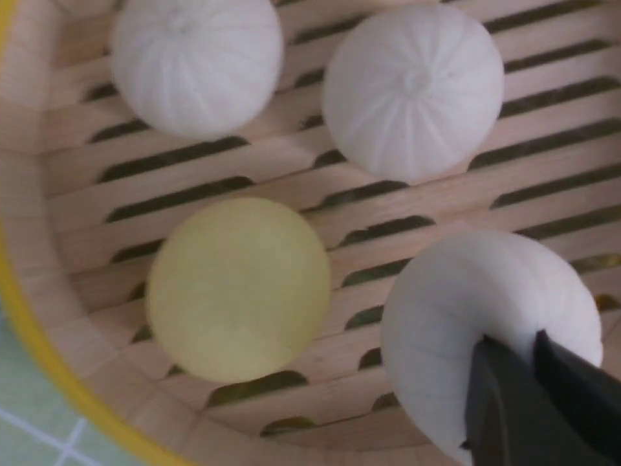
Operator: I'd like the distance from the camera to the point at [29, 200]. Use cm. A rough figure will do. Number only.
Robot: 19
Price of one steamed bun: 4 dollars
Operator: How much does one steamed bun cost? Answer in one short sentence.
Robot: One steamed bun costs 4 dollars.
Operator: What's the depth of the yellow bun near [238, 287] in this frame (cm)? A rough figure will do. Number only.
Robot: 17
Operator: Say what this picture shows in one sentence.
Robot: A dark gripper reaches over a slatted wooden steamer holding three white bun-like items and a flat, round yellow one.
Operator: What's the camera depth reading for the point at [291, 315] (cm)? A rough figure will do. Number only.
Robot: 17
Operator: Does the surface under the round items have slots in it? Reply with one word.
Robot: Yes
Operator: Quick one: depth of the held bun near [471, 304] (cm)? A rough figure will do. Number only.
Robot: 11
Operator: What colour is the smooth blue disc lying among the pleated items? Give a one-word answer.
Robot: Yellow
